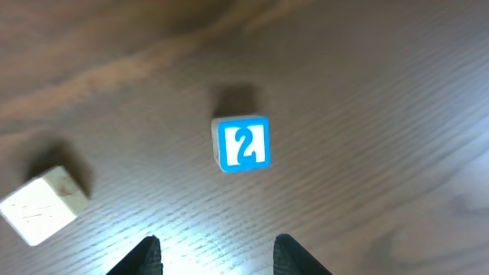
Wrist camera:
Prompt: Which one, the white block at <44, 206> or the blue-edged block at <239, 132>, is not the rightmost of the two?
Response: the white block

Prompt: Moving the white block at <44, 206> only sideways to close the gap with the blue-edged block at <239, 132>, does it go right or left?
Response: right

